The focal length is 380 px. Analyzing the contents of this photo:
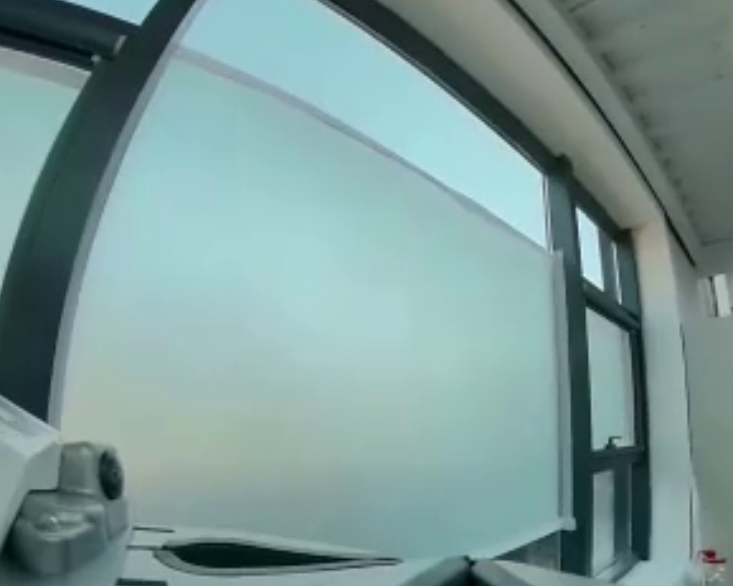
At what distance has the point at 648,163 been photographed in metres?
1.821

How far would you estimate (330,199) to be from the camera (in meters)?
1.041

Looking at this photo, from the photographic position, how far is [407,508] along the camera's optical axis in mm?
907

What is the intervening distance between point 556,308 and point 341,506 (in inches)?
49.42

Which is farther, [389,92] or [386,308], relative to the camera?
[389,92]

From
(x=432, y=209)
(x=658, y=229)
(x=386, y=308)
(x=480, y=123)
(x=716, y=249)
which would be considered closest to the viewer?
(x=386, y=308)

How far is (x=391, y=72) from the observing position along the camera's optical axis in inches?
52.97

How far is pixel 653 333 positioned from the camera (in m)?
1.915

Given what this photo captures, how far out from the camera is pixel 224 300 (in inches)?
32.25

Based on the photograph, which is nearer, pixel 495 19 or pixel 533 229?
pixel 495 19

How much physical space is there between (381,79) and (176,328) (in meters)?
1.046

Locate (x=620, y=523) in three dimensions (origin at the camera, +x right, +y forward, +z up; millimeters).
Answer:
(1423, 1611, -1319)

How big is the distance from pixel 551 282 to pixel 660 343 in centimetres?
102.9

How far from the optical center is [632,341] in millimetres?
1963

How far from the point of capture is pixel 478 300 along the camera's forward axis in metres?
1.271

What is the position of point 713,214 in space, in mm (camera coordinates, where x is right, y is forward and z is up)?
(2618, 2236, 768)

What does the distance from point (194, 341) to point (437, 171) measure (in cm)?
97.1

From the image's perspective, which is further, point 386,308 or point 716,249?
point 716,249

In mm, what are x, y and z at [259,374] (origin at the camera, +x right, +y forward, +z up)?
(-228, 815, -165)

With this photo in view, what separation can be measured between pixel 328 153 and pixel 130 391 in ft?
2.463

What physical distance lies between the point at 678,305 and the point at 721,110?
1192mm

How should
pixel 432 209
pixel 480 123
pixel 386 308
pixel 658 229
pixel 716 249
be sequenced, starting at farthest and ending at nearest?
pixel 716 249, pixel 658 229, pixel 480 123, pixel 432 209, pixel 386 308

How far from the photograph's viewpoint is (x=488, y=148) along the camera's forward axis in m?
1.598
